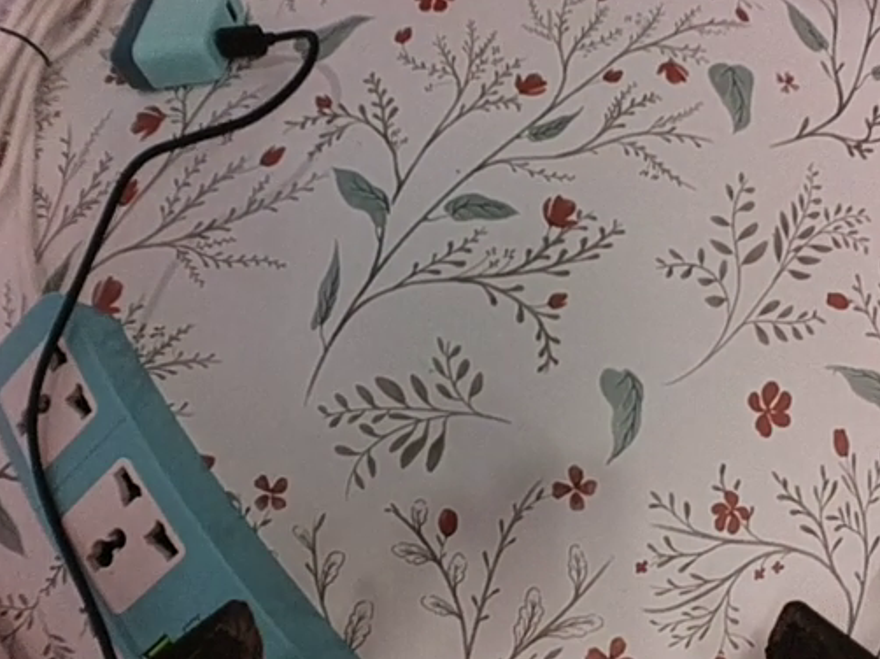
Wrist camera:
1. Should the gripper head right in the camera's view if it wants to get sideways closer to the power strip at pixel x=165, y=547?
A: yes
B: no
B
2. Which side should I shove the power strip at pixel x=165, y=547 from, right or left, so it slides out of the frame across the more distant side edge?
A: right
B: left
B
